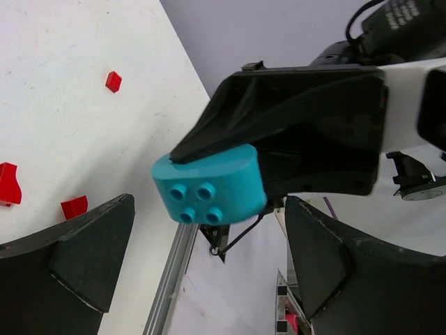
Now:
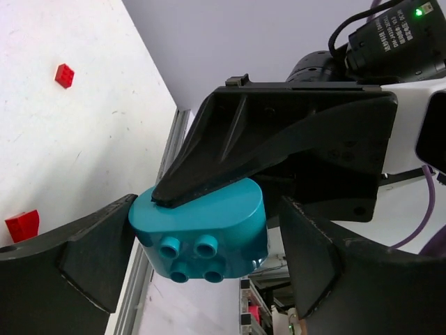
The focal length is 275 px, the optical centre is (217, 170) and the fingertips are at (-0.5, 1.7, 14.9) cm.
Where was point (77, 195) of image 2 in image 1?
[119, 186]
